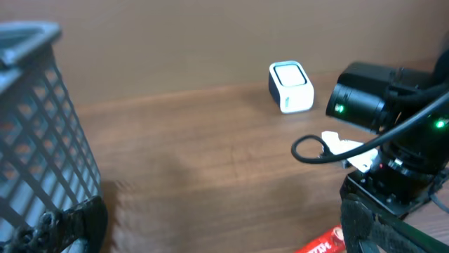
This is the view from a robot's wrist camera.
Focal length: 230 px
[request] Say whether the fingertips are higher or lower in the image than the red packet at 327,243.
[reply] higher
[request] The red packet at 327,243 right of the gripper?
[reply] yes
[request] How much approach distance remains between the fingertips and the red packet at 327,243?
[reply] 0.141 m
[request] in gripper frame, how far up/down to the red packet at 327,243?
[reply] down by 0.213 m
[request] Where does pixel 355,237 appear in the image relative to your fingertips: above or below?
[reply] below
